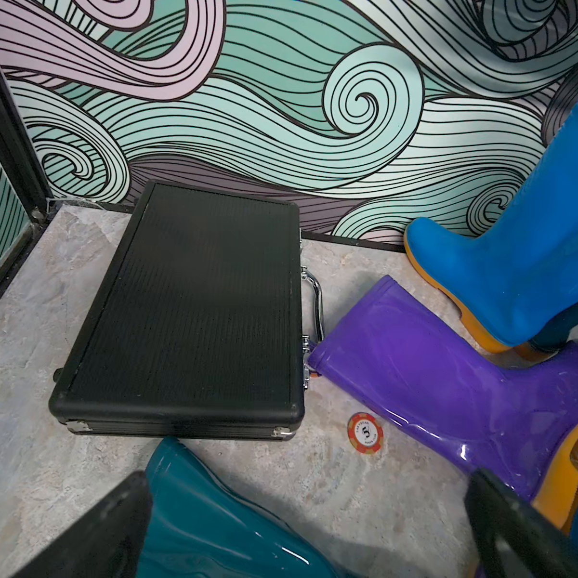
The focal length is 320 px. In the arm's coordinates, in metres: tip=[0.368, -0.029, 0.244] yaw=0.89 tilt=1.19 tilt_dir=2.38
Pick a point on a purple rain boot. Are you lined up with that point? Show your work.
Purple rain boot: at (506, 420)
Where the gripper would land if lowered straight down: (259, 548)
Offset right in the image ≈ 0.251 m
Offset up in the image ≈ 0.106 m
Image right, in the arm's axes = (cos(yaw), sin(yaw)) = (cos(0.89), sin(0.89)) = (0.629, 0.777)
Image up, in the arm's axes = (-sin(yaw), cos(yaw)) = (-0.777, 0.629)
Move = offset right · image right + offset up · image up = 0.251 · (0.629, 0.777) + 0.106 · (-0.777, 0.629) = (0.076, 0.262) m
Goal = tip + move = (0.368, -0.029) + (0.076, 0.262) = (0.444, 0.233) m
Distance to move = √(0.076² + 0.262²) = 0.273 m
Lined up (within 0.02 m)? 0.273 ≥ 0.02, so no
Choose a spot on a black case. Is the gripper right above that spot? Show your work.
Black case: at (185, 364)
Where the gripper would land if lowered straight down: (259, 548)
Offset right in the image ≈ -0.079 m
Offset up in the image ≈ 0.121 m
Image right, in the arm's axes = (cos(yaw), sin(yaw)) = (cos(0.89), sin(0.89)) = (0.629, 0.777)
Image up, in the arm's axes = (-sin(yaw), cos(yaw)) = (-0.777, 0.629)
Move = offset right · image right + offset up · image up = -0.079 · (0.629, 0.777) + 0.121 · (-0.777, 0.629) = (-0.144, 0.015) m
Goal = tip + move = (0.368, -0.029) + (-0.144, 0.015) = (0.224, -0.014) m
Distance to move = √((-0.144)² + 0.015²) = 0.145 m
Lined up (within 0.02 m)? 0.145 ≥ 0.02, so no
